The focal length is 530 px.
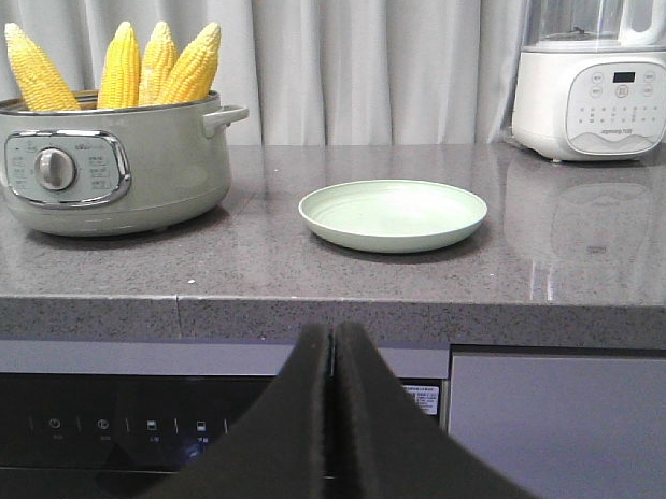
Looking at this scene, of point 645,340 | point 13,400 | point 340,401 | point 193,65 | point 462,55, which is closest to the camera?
point 340,401

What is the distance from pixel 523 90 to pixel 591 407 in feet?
1.859

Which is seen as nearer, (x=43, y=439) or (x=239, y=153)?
(x=43, y=439)

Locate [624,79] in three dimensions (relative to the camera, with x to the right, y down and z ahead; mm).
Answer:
(408, -239, 746)

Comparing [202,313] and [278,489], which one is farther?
[202,313]

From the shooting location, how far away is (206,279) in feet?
1.540

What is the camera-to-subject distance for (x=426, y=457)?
2.77 inches

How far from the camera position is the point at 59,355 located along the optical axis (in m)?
0.483

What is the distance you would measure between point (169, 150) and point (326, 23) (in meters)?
0.534

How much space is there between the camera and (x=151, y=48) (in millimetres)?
652

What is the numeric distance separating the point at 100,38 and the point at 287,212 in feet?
1.963

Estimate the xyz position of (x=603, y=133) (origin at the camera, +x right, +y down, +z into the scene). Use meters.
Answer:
(0.391, -0.168, 0.776)

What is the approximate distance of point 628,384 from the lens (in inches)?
17.82

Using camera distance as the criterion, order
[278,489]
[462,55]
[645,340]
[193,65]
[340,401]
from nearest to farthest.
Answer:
[278,489] < [340,401] < [645,340] < [193,65] < [462,55]

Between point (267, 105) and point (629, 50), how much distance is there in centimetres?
60.6

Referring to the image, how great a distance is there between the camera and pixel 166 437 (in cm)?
51.4

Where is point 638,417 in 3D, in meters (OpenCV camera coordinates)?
(0.260, 0.143, 0.465)

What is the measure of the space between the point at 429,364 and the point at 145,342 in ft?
0.808

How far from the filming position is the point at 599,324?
0.422 meters

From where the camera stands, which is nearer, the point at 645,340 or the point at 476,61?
the point at 645,340

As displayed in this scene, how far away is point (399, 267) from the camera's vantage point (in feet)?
1.588

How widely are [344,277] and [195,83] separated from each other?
11.20 inches

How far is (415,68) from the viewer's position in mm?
970
